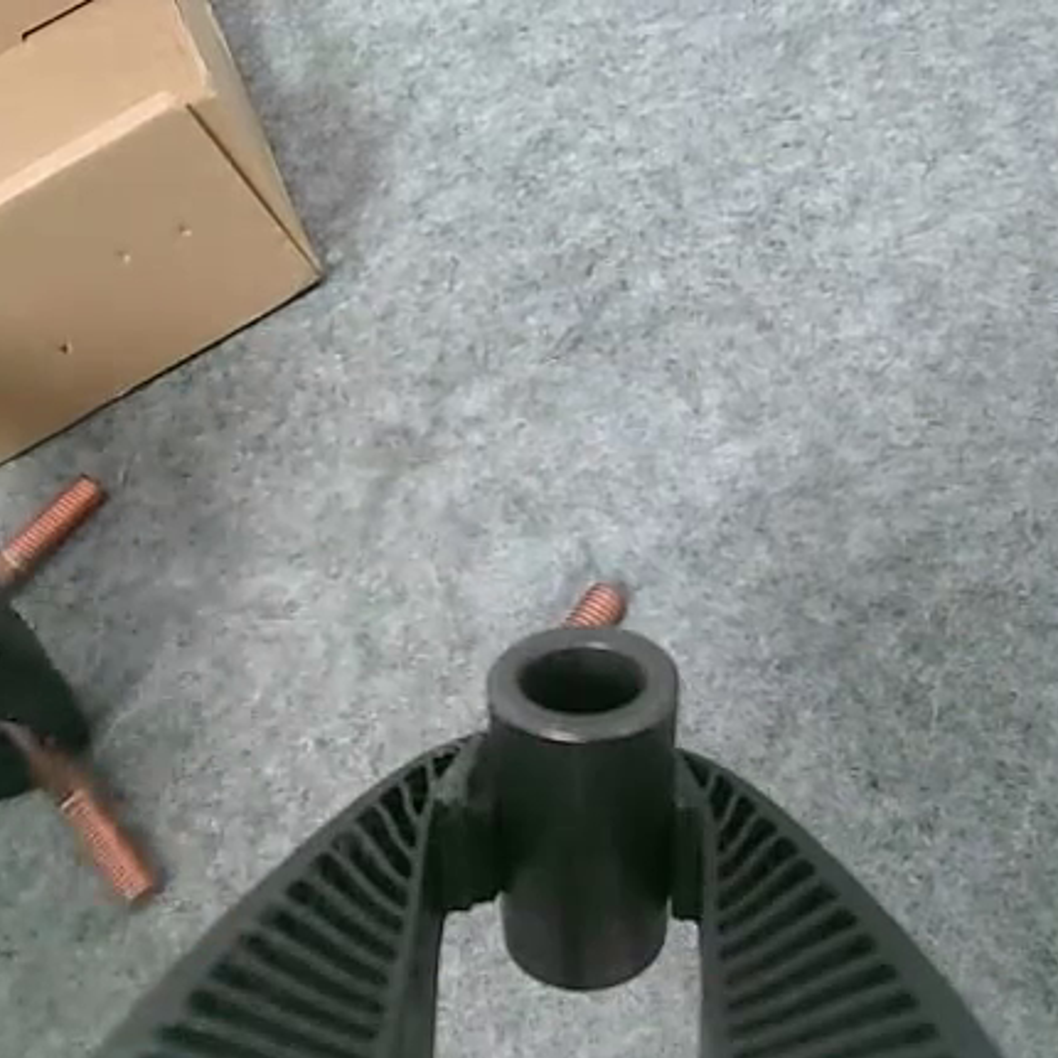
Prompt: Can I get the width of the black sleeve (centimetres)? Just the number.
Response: 2.1

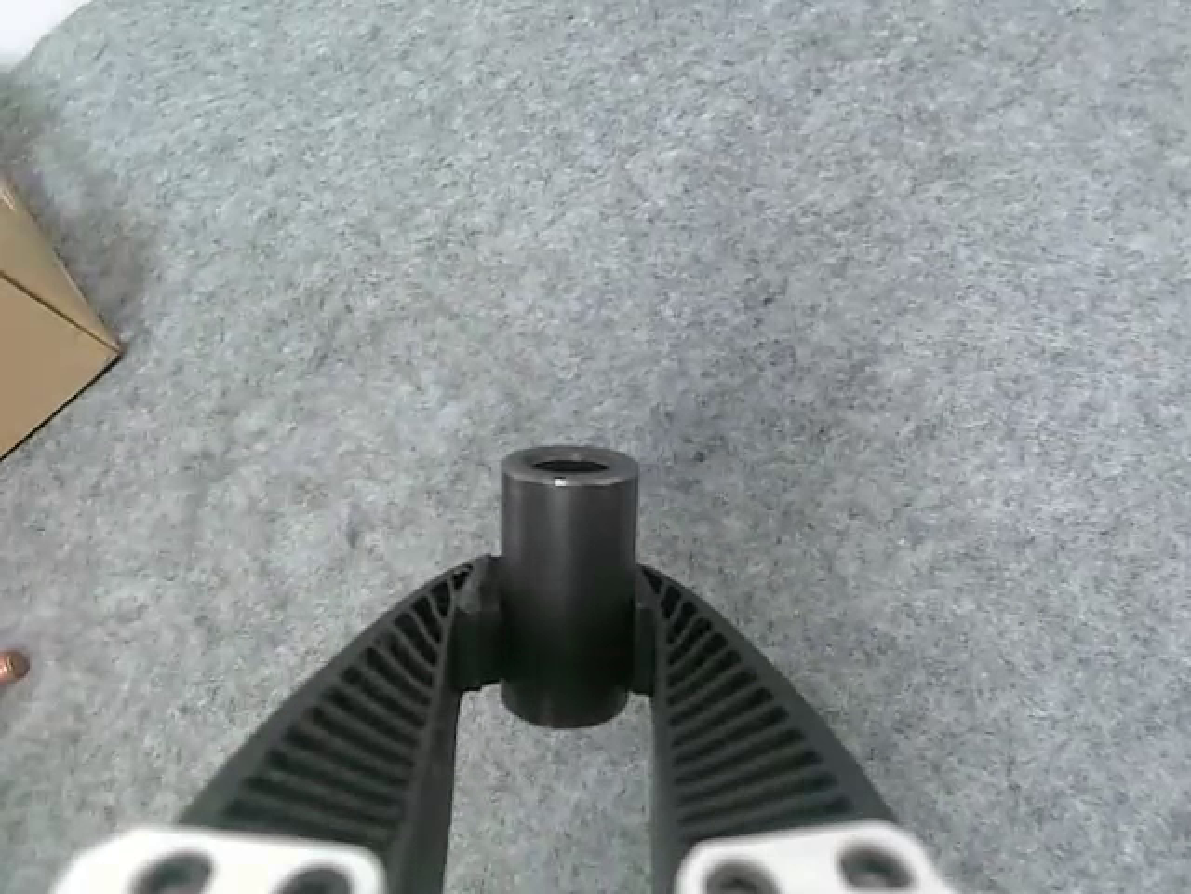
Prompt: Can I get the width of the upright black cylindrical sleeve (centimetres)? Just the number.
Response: 1.9

